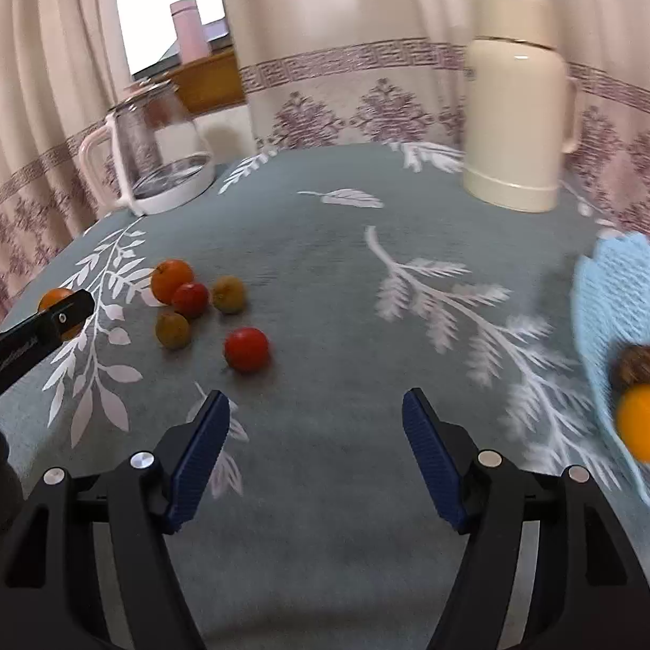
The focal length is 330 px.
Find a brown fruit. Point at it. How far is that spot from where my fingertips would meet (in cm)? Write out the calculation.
Where the fingertips would meet: pixel (318, 399), depth ≈ 12.9 cm
Brown fruit: pixel (228, 291), depth ≈ 23.2 cm
Ahead = object depth − fingertip depth = 23.2 − 12.9 = 10.3 cm
Right of the fingertips ≈ -6.5 cm
Down from the fingertips ≈ -5.0 cm
Distance = √(ahead² + right² + down²) = √(10.3² + (-6.5)² + (-5.0)²) = 13.2 cm
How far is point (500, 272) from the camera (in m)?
0.22
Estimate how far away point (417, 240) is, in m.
0.27
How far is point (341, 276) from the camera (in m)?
0.25
